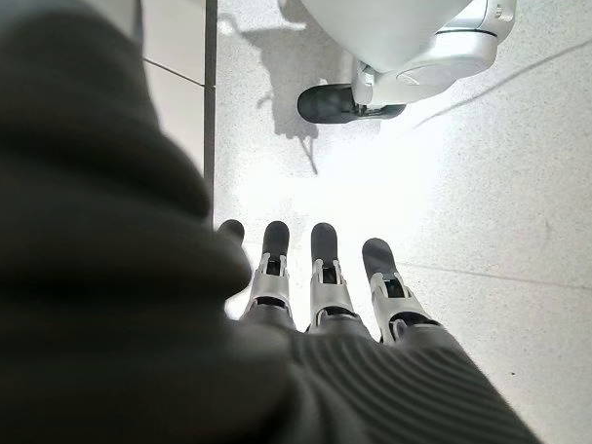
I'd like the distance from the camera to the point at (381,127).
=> Roughly 0.523m
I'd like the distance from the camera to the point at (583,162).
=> Roughly 0.504m
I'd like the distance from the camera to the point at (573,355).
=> Roughly 0.564m
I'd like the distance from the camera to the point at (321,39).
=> Roughly 0.498m
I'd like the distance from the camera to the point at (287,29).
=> Roughly 0.497m
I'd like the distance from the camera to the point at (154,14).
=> Roughly 0.325m
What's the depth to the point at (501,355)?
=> Roughly 0.581m
